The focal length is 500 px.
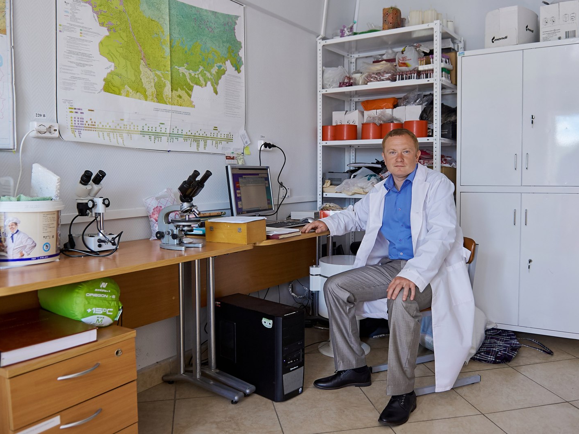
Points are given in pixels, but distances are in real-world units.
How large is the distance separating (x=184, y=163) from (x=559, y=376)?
2.33 metres

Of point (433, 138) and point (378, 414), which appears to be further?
point (433, 138)

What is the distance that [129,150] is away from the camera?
8.00ft

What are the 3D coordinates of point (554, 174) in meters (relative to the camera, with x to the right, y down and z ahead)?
(1.64, -0.27, 3.12)

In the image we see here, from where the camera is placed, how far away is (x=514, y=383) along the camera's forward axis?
261cm

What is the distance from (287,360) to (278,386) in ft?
0.42

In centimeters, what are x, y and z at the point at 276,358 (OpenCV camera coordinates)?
(-6, 68, 236)

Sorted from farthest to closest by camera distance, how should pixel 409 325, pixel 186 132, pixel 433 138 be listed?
pixel 433 138 → pixel 186 132 → pixel 409 325

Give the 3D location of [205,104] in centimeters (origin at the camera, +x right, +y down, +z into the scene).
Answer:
(-48, -65, 284)

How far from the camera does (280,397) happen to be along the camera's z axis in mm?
2377

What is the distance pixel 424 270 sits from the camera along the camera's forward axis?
2253 millimetres

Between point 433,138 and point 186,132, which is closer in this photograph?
point 186,132

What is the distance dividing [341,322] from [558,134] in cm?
184

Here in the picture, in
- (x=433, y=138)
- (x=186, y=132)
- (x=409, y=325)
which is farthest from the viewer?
(x=433, y=138)

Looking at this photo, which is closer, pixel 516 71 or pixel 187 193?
pixel 187 193

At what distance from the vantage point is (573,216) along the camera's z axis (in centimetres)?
308

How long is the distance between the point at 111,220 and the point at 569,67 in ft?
9.11

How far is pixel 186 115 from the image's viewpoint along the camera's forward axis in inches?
107

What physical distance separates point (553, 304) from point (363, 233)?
1.41m

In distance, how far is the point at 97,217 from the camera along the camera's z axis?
6.78ft

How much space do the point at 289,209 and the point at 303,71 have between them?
1.04m

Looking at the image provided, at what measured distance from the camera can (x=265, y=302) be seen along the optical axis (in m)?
2.60

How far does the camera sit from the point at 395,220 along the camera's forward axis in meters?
2.65
